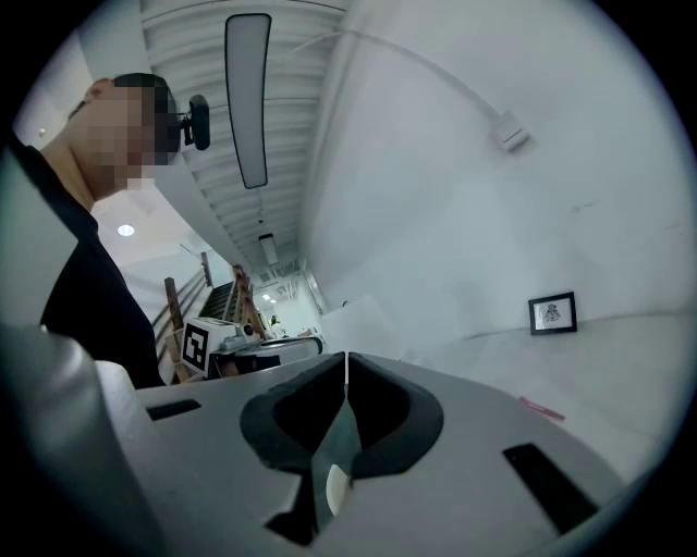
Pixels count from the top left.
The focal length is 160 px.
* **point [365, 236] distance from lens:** 3.8 ft
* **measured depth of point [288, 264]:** 13.3 ft
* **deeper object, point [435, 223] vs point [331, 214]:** Point [331, 214]
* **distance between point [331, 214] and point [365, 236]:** 1.7 ft
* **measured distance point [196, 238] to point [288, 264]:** 8.8 ft
